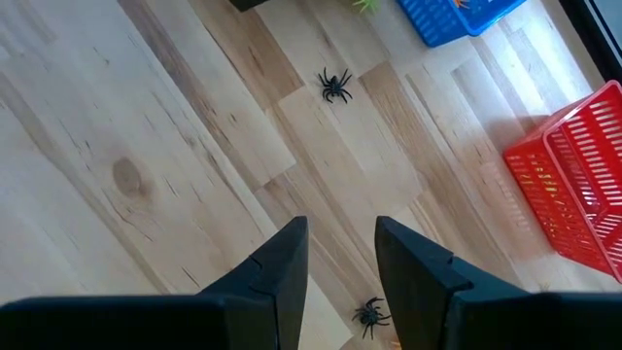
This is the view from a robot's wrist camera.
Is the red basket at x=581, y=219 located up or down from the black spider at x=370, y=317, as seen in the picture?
Up.

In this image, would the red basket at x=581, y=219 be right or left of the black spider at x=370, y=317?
Right.

